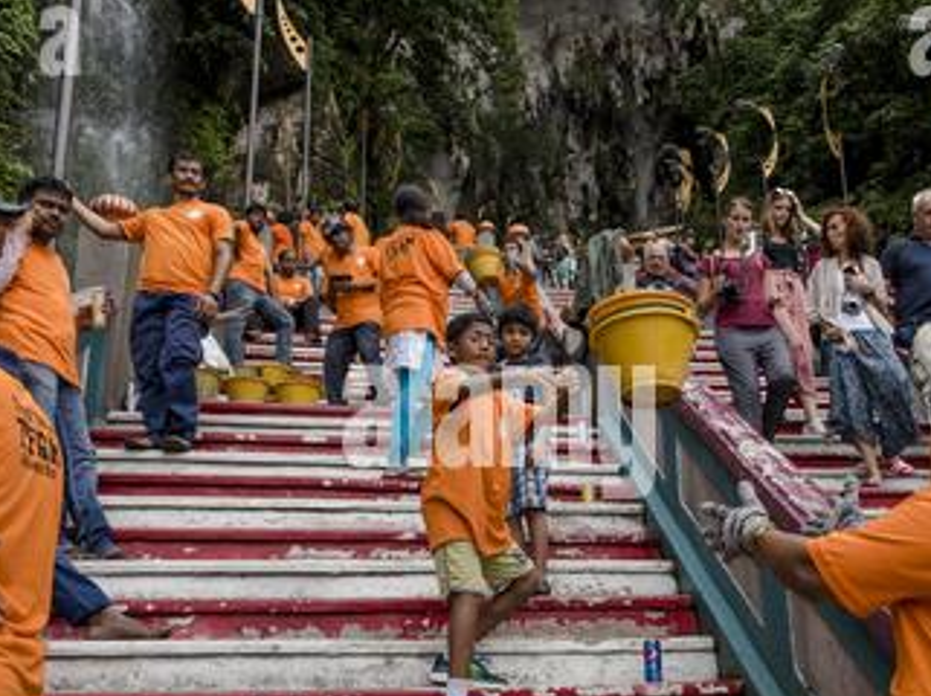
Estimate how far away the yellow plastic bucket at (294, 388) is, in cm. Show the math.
Edges: (273, 389), (322, 391)
Real size: about 34.2 cm
Size in pixels = sqrt((322 - 273)^2 + (391 - 389)^2) = 49 px
Focal length: about 1020 px
Distance from the camera = focal length * real size / size in pixels = 1020 * 34.2 / 49 = 711.9 cm
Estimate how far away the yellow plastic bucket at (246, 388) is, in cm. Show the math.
Edges: (223, 388), (268, 388)
Real size: about 31.0 cm
Size in pixels = 268 - 223 = 45 px
Distance from the camera = focal length * real size / size in pixels = 1020 * 31.0 / 45 = 702.7 cm
